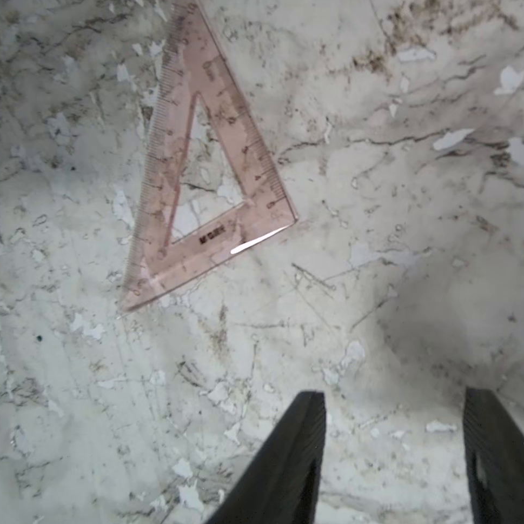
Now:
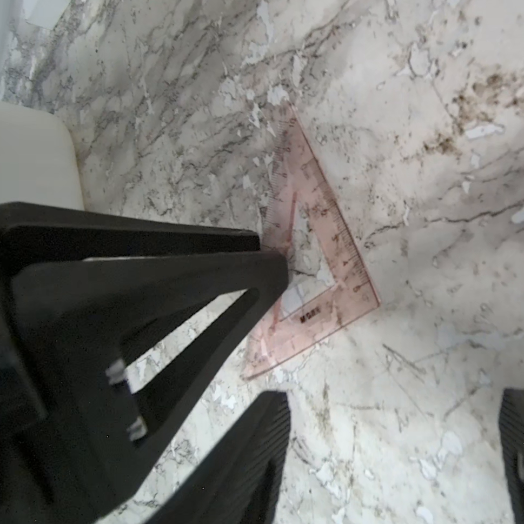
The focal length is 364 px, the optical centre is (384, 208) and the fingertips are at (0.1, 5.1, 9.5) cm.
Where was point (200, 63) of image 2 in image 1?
out of view
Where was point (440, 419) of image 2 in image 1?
[346, 331]
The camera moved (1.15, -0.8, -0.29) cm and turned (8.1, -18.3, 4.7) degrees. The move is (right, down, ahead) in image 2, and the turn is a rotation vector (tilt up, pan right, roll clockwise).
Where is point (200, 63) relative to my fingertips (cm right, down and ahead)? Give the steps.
Same point in image 1: out of view, so can't triangulate
Depth by eye ≈ 18.5 cm
Right of the camera ≈ -9.4 cm
Down from the camera ≈ -6.9 cm
From the fingertips = (right, down, depth) - fingertips = (-9.4, -6.9, 18.5) - (0.1, 5.1, 9.5) = (-9.5, -12.0, 9.0) cm
Between the fingers? no
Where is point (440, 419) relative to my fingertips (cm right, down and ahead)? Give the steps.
Same point in image 1: (346, 331)
Lens distortion: small
Without the rotation = (346, 331) rotated by (-8.1, 18.3, -4.7) degrees = (479, 394)
Parallax in x = 479 - 440 = 39 px
Pixels from centre = 479 - 384 = 95 px
Depth = (focal length * move right - pixels from centre * move ahead) / parallax = (364 * 1.15 - 95 * (-0.29)) / 39 = (418.6 - (-27.55)) / 39 = 446.15 / 39 = 11.4 cm
Right of the camera ≈ 1.8 cm
Down from the camera ≈ 6.2 cm
From the fingertips = (right, down, depth) - fingertips = (1.8, 6.2, 11.4) - (0.1, 5.1, 9.5) = (1.7, 1.1, 1.9) cm
Between the fingers? no
